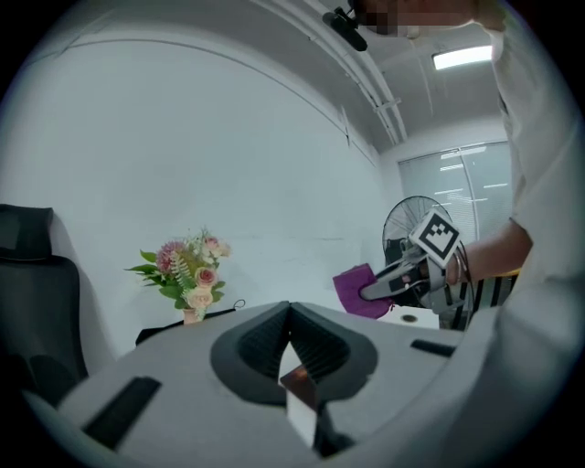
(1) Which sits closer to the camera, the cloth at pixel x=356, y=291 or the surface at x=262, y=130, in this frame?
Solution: the cloth at pixel x=356, y=291
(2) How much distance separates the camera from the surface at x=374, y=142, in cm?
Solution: 229.6 cm
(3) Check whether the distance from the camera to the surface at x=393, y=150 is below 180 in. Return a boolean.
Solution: true
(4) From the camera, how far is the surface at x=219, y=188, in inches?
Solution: 18.5 in
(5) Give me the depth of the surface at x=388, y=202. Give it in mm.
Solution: 2193 mm
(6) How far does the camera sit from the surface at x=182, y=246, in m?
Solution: 0.217 m
